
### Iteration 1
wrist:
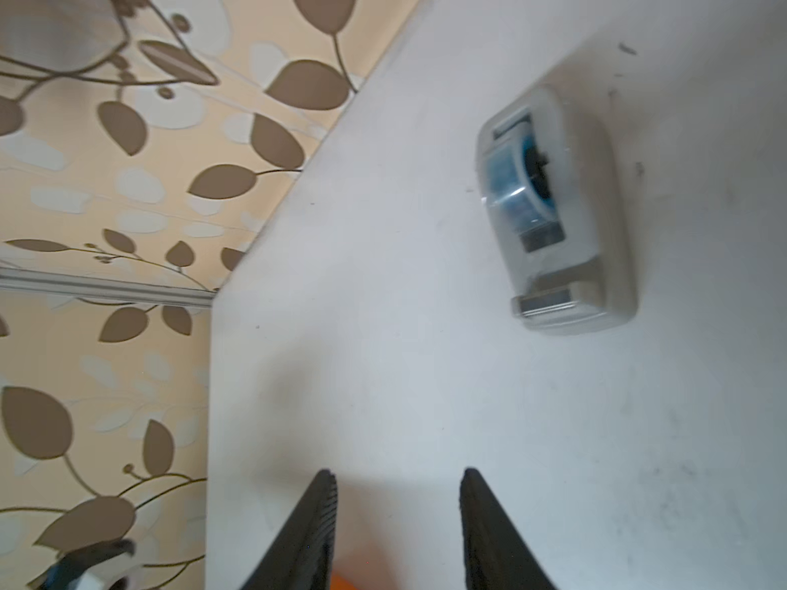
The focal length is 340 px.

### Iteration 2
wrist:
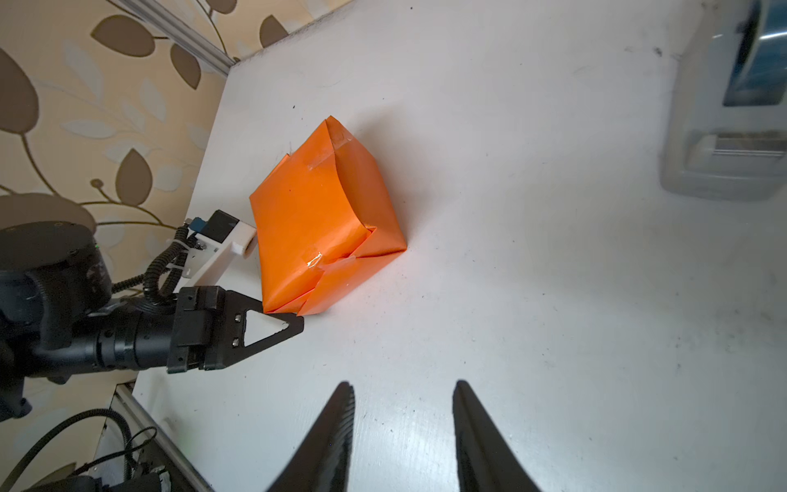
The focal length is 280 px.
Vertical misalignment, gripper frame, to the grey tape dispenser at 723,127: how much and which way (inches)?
2.8 up
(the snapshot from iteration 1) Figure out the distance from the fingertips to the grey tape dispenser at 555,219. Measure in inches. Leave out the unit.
5.4
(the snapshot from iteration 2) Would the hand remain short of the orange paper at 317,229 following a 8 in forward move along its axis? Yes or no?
No.
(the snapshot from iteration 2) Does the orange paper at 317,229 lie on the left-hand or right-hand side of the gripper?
left
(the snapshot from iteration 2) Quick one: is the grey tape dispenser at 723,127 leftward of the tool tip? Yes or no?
No.
